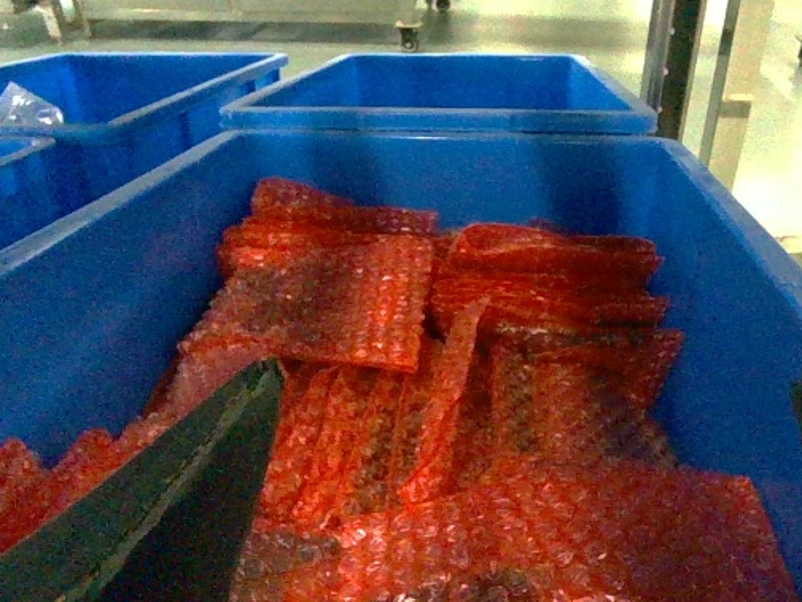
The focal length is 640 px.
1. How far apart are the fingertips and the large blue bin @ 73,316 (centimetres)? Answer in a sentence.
Distance from the claw tips to the large blue bin @ 73,316 is estimated at 28.7 centimetres.
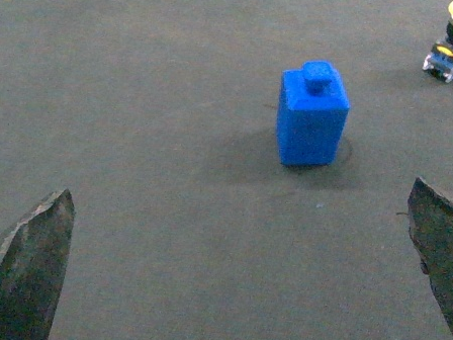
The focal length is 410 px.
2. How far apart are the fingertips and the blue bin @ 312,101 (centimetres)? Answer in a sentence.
Distance from the claw tips to the blue bin @ 312,101 is estimated at 22.5 centimetres.
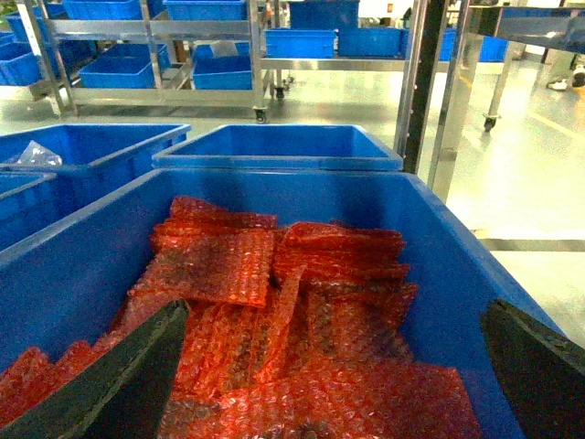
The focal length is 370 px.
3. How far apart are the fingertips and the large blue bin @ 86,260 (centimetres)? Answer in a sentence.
Distance from the claw tips to the large blue bin @ 86,260 is estimated at 30.2 centimetres.
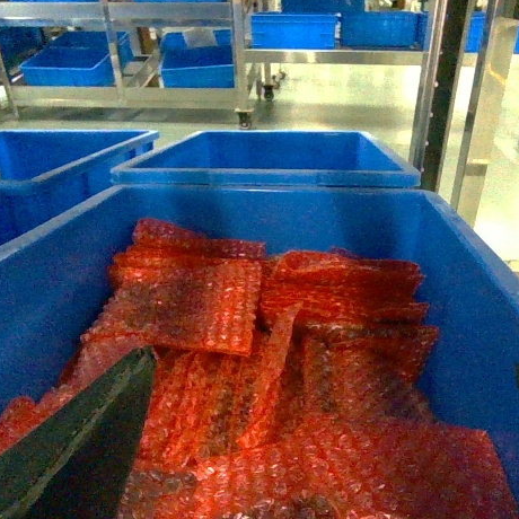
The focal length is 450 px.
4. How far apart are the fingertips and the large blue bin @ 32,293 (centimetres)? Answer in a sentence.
Distance from the claw tips to the large blue bin @ 32,293 is estimated at 30.5 centimetres.
